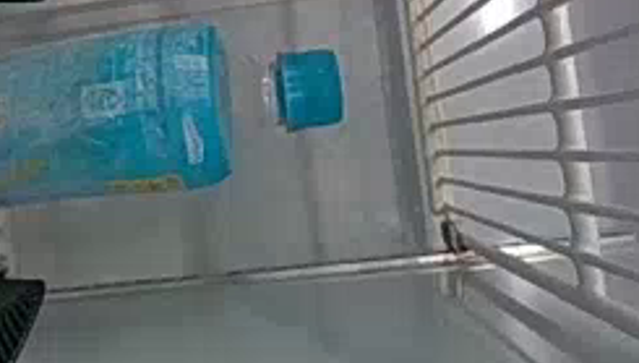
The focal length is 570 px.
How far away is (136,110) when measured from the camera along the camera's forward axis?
184mm

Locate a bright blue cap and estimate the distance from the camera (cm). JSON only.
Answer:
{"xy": [311, 90], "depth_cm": 20.3}

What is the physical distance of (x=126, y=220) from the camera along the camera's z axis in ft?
1.20

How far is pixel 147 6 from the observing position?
0.36 meters

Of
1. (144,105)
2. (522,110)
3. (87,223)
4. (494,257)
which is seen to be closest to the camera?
(144,105)

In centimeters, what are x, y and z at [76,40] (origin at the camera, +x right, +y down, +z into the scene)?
(-9.2, -5.3, 20.1)

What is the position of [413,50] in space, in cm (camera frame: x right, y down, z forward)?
(5.8, -8.3, 36.2)

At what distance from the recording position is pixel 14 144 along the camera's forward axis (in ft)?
0.61

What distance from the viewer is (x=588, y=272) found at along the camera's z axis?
0.22 meters

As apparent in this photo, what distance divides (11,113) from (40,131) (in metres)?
0.01

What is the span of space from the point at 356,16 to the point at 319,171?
105 millimetres

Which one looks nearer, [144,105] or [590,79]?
[144,105]

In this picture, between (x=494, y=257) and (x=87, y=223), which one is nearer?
(x=494, y=257)

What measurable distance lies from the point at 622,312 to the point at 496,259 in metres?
0.10

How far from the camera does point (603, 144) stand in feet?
1.27

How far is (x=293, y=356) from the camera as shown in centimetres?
21.6

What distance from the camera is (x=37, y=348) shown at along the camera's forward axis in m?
0.24

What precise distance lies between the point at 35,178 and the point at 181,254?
184 millimetres
